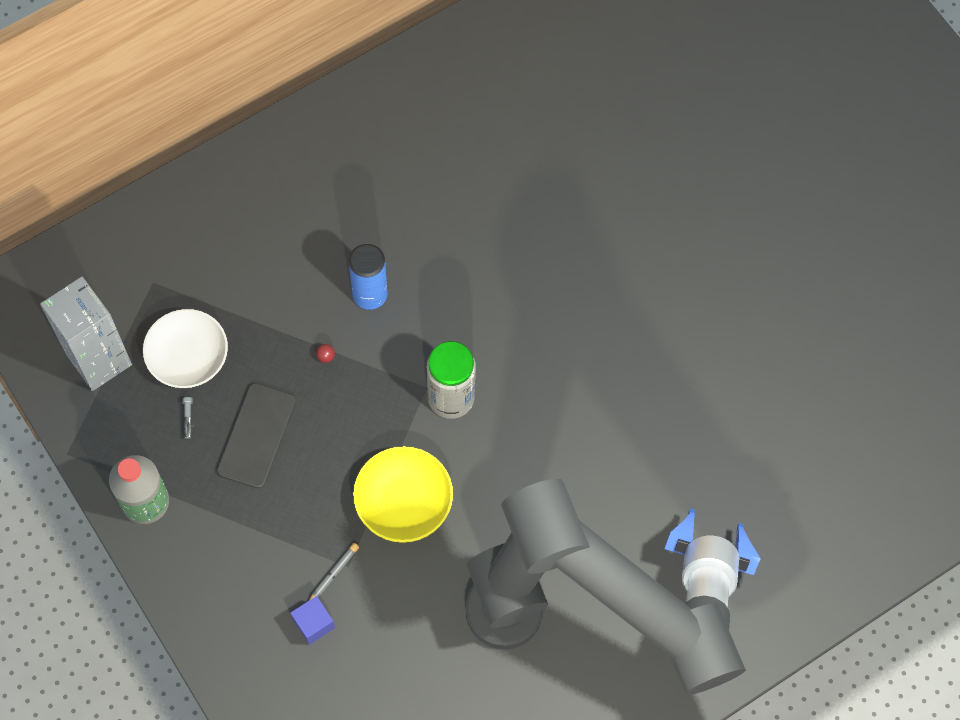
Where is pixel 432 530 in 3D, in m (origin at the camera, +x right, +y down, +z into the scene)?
(-0.068, 0.244, 2.798)

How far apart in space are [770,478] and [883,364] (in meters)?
0.254

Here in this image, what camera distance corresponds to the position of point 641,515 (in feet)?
9.354

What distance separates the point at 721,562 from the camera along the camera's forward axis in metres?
2.610

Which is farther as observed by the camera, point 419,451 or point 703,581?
point 419,451

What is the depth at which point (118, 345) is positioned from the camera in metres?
2.832

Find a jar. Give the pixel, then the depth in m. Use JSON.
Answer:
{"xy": [451, 379], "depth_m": 2.758}

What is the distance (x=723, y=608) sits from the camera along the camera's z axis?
100.10 inches

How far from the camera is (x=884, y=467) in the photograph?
2.883 metres

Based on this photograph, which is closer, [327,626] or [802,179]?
[327,626]

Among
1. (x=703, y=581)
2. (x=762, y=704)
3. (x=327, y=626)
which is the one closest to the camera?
(x=703, y=581)

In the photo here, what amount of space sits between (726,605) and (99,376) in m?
0.981

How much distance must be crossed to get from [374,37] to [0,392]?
1145 mm

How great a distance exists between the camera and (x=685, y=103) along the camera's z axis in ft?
10.137

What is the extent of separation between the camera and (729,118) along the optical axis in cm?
308.2

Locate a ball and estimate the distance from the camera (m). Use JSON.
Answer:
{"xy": [325, 353], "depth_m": 2.902}

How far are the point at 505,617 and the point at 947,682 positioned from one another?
1344 millimetres

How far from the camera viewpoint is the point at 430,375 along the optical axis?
2.779m

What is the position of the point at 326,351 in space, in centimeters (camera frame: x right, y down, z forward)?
(-22.8, -1.3, 290.3)
